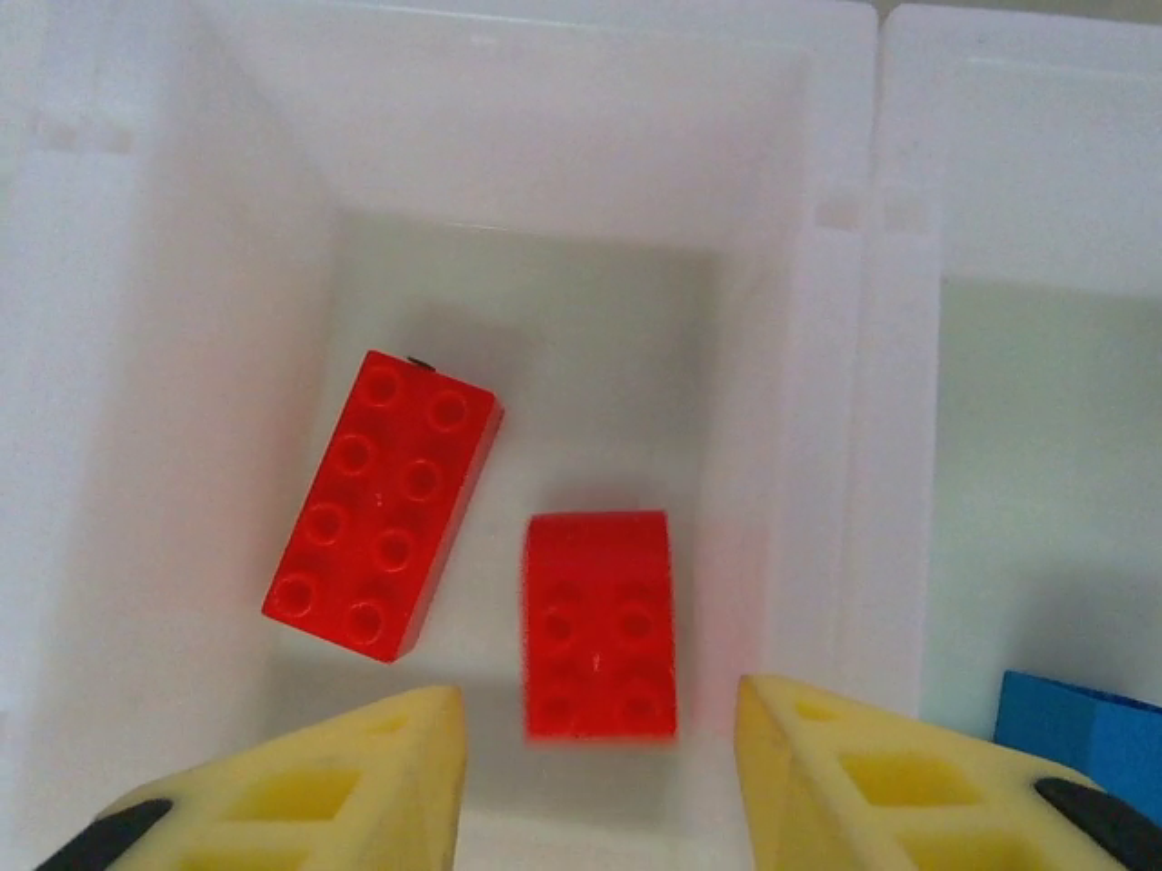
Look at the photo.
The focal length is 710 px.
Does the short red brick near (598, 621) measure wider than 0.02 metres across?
yep
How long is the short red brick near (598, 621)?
0.049 metres
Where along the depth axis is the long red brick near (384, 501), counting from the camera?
0.154 metres
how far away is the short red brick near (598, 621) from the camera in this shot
0.149 metres
